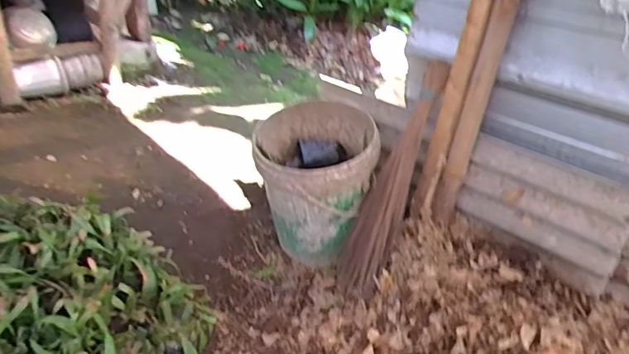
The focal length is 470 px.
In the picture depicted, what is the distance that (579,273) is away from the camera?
105.5 centimetres

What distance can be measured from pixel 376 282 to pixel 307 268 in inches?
8.99

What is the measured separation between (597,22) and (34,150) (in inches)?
59.64

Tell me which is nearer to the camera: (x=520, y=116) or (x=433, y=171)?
(x=520, y=116)

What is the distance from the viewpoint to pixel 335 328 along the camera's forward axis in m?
1.029

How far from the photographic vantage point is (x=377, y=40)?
1316 millimetres

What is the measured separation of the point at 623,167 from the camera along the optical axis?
3.093 ft

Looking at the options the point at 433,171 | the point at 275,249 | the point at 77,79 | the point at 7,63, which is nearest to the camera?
the point at 433,171

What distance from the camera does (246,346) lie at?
1.029 metres

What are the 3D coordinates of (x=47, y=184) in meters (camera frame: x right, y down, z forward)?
(-0.742, 0.022, 1.306)

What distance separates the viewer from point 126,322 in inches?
34.67

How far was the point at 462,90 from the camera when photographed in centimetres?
101.8

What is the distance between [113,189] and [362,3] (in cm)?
181.7

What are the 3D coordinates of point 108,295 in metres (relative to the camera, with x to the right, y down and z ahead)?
(-0.399, 0.230, 0.908)

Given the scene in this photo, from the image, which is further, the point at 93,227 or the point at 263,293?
the point at 263,293

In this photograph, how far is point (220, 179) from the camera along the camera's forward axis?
1775 millimetres

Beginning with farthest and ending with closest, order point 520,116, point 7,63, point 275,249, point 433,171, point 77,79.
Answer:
point 77,79 > point 7,63 > point 275,249 > point 433,171 > point 520,116

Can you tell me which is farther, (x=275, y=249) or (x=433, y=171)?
(x=275, y=249)

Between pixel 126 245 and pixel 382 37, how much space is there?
853mm

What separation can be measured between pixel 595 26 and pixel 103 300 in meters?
1.068

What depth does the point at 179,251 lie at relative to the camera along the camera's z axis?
1.196 m

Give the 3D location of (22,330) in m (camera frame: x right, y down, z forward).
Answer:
(-0.497, 0.262, 0.801)
